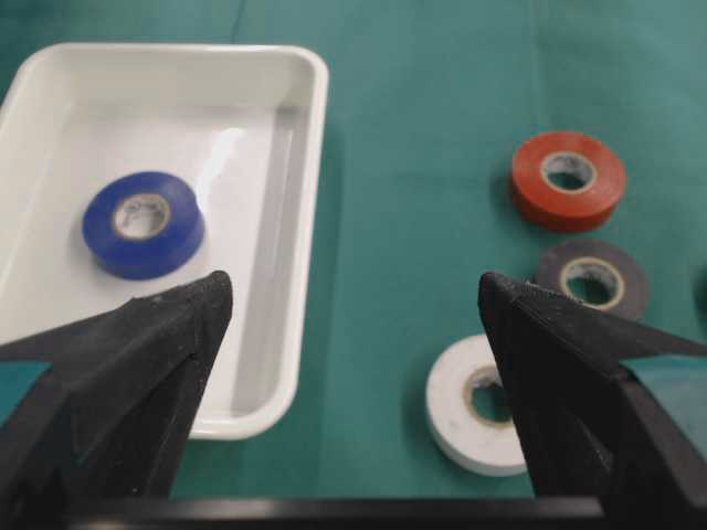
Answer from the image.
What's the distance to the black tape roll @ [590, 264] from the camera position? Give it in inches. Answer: 17.1 in
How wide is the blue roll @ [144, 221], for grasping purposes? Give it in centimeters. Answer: 7.3 cm
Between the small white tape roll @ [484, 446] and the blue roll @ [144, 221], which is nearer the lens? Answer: The small white tape roll
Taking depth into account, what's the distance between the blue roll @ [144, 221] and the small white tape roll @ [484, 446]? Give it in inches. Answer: 10.3 in
